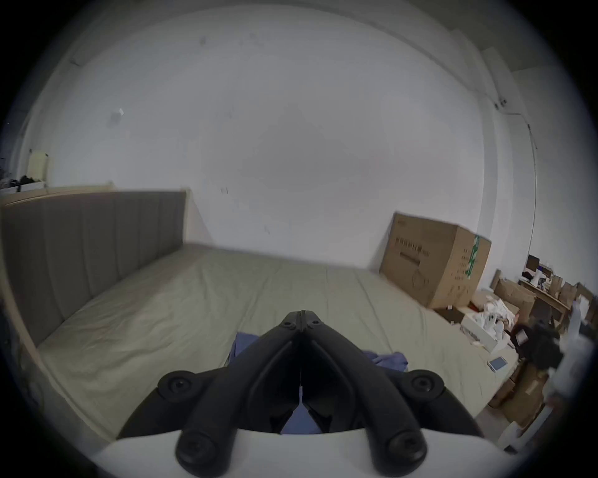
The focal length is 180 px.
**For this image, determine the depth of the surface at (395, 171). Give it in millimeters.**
~1167 mm.

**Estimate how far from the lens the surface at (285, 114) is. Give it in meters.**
~1.006 m.

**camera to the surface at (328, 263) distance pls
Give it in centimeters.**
~126.7 cm.

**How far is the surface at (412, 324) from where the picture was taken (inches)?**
~24.4 in.

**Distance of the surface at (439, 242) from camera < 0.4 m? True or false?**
False.

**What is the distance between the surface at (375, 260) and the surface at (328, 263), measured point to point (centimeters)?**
~40.0 cm.

